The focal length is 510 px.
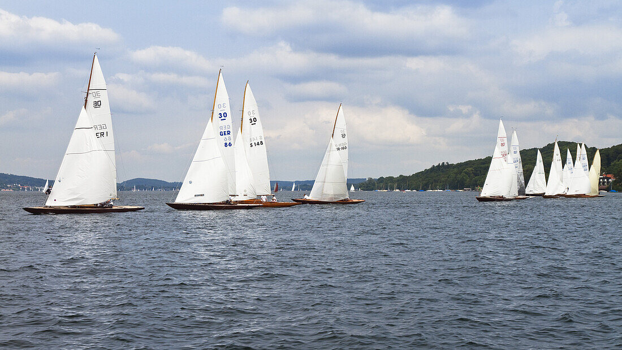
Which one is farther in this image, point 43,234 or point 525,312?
point 43,234

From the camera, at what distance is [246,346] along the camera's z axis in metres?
13.2

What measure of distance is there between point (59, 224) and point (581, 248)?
4326cm

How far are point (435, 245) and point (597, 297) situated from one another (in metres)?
15.9

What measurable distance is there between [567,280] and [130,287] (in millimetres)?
18433

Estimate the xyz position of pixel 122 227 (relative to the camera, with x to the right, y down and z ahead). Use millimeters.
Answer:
(-16984, 4699, 46344)

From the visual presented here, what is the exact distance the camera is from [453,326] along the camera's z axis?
15.1m

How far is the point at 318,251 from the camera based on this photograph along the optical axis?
102 ft

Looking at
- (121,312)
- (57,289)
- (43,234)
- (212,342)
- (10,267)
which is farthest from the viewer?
(43,234)

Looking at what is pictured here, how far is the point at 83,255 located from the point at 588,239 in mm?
35380

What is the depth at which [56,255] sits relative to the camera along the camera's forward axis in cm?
2864

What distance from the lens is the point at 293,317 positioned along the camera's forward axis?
15961 millimetres

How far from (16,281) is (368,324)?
48.8 ft

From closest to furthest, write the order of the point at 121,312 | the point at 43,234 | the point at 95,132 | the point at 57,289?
the point at 121,312, the point at 57,289, the point at 43,234, the point at 95,132

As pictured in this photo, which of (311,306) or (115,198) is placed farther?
(115,198)

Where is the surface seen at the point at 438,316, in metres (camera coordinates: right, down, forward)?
(4.02, 4.46, 16.17)

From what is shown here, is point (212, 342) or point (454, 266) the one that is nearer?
point (212, 342)

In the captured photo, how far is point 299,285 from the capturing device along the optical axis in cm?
2083

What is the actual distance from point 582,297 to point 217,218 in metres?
40.1

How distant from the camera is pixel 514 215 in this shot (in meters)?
67.4

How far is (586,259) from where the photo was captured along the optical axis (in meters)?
28.6

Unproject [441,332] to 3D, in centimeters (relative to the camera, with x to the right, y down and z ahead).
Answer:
(371, 447, 1459)

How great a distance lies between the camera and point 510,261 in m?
27.8
